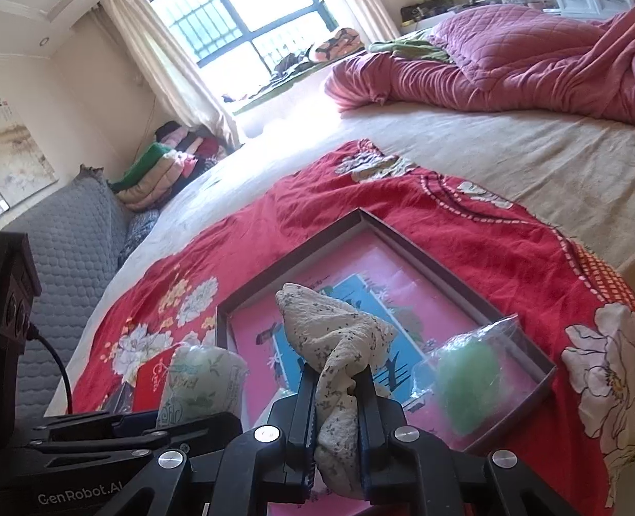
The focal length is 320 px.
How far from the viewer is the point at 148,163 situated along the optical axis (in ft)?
5.814

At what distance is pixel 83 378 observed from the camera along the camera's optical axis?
0.559 m

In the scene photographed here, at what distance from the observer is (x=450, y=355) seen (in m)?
0.168

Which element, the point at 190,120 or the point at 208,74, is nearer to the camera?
the point at 190,120

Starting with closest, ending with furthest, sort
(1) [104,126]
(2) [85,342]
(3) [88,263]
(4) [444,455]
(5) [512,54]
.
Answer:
(4) [444,455] < (5) [512,54] < (2) [85,342] < (3) [88,263] < (1) [104,126]

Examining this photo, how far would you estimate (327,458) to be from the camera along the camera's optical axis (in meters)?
0.077

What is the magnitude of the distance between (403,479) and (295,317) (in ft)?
0.256

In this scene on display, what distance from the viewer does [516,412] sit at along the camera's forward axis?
0.132 m

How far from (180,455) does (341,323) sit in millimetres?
75

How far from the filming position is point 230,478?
0.055m

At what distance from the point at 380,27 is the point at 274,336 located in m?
3.054

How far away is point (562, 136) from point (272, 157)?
2.996ft

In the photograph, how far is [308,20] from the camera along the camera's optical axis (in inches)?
115.42

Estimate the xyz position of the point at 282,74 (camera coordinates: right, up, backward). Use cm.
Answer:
(-38.7, 191.0, -288.0)

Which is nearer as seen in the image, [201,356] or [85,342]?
[201,356]

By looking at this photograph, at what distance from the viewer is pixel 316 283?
36.5 cm

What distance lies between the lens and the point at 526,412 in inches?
5.55

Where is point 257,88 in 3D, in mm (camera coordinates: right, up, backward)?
(-645, 1781, -2936)

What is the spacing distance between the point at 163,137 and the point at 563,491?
2.880 metres

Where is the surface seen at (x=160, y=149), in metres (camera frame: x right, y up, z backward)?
(-1.009, 0.713, -1.769)

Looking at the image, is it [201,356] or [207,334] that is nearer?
[201,356]

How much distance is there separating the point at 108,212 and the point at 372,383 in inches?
74.17

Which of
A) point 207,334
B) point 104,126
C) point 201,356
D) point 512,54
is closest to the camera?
point 201,356
